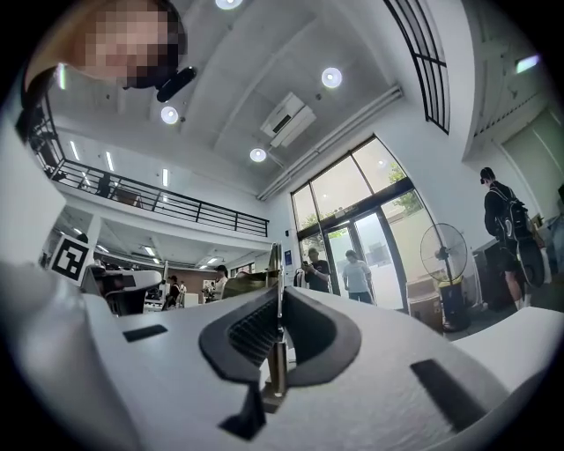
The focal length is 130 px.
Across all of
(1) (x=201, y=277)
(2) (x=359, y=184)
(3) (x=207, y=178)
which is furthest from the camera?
(1) (x=201, y=277)

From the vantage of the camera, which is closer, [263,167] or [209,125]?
[209,125]

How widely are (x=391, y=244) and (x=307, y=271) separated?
1.950 meters

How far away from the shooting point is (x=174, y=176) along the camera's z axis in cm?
419.6

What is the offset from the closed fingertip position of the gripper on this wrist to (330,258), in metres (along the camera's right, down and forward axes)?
(1.256, 0.961, 3.226)

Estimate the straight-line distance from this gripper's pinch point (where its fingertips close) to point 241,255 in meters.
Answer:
6.266

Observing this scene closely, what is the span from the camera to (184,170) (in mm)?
3883

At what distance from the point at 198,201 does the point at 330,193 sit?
409.2 centimetres

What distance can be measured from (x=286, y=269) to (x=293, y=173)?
329.4 cm

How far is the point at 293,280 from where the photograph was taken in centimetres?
373.8

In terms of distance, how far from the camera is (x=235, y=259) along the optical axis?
21.133 ft

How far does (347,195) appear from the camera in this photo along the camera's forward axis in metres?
3.400

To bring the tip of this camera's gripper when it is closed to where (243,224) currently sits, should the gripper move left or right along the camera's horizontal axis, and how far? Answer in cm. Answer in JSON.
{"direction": "left", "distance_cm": 140.2}

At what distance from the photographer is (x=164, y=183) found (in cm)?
449.3

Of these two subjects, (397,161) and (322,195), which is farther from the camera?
(322,195)

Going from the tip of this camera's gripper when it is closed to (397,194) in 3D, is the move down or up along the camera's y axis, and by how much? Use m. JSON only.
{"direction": "up", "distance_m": 0.634}

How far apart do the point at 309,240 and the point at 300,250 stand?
0.472m

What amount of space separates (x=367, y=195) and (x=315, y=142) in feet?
8.546

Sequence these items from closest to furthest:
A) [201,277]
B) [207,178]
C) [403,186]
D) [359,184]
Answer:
[403,186] → [359,184] → [207,178] → [201,277]

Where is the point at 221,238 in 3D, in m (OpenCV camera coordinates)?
(-1.814, 0.533, 3.709)

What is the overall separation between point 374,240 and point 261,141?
490.7 cm

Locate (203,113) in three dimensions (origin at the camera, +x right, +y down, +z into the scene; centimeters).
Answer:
(-270.8, -364.5, 336.7)

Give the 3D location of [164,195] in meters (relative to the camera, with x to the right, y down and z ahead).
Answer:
(-3.510, -0.721, 3.130)

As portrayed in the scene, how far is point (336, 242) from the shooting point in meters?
3.363

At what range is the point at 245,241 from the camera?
4.221 m

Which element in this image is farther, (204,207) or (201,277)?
(201,277)

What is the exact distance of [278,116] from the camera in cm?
311.4
